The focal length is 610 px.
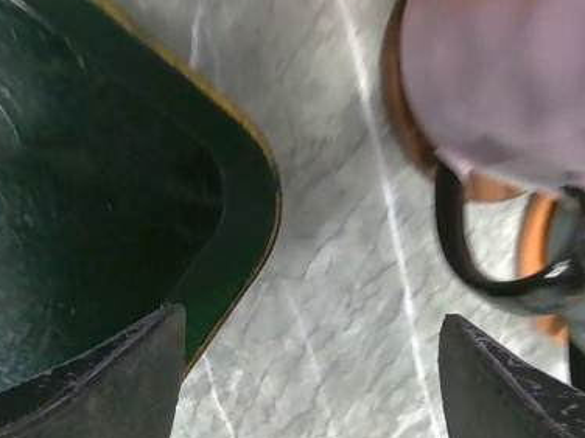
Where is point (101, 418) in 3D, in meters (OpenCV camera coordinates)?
(-0.031, 0.032, 0.099)

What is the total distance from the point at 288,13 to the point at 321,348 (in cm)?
10.8

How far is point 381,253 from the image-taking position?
0.209 meters

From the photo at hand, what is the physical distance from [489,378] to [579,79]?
0.065 metres

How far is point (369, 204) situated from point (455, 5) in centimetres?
7.1

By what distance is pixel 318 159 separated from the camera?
19.4 centimetres

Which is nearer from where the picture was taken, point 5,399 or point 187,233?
point 5,399

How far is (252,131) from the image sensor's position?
0.160 meters

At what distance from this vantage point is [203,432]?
0.195m

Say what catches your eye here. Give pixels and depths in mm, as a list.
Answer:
- tray [42, 156]: 162 mm

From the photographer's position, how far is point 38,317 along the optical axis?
0.168 metres

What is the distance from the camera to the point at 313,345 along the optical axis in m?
0.205

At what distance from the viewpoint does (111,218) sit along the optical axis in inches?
6.72

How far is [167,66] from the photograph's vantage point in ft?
0.500

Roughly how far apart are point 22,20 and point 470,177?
0.466 feet

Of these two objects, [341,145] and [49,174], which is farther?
[341,145]

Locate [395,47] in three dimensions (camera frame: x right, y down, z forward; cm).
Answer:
(3.3, -5.5, 19.7)
